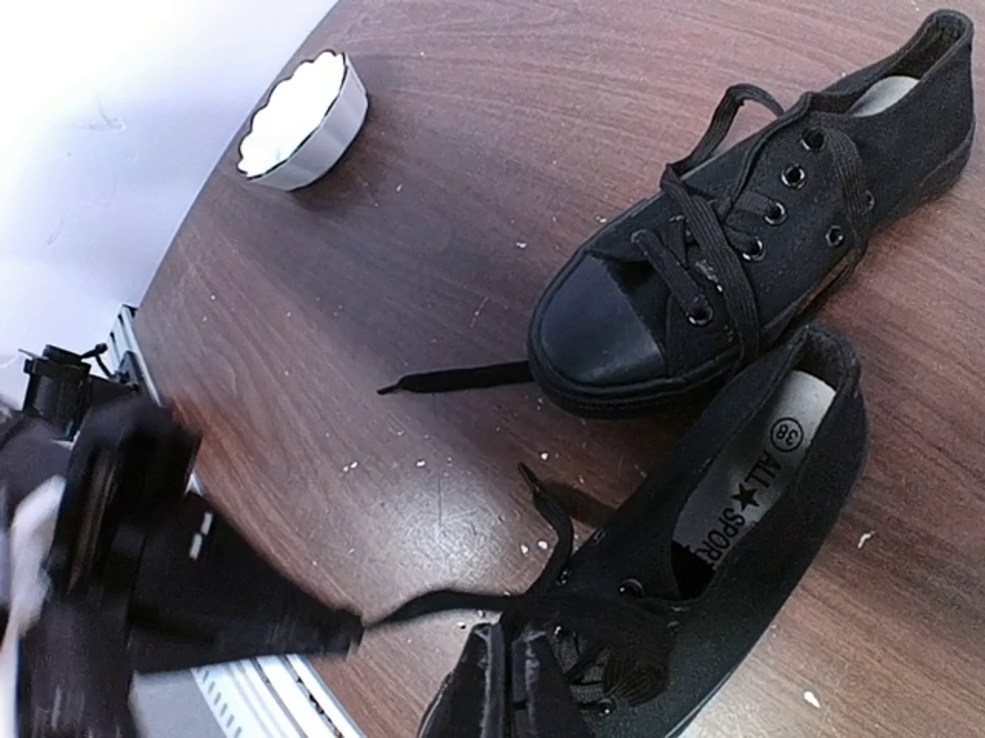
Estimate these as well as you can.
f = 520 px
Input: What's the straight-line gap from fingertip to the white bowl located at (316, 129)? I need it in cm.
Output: 38.7 centimetres
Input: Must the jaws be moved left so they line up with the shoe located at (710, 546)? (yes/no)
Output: no
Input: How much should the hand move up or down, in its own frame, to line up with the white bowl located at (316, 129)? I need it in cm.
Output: up 11.0 centimetres
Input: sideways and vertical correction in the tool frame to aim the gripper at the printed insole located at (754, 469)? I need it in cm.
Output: right 9.4 centimetres, down 2.0 centimetres
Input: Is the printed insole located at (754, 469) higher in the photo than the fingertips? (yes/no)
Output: yes
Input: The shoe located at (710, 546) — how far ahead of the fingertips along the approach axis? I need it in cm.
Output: 7.4 centimetres
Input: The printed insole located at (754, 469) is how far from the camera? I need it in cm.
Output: 17.8 centimetres
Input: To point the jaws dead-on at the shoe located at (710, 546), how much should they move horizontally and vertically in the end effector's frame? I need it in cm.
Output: right 7.7 centimetres, down 4.7 centimetres
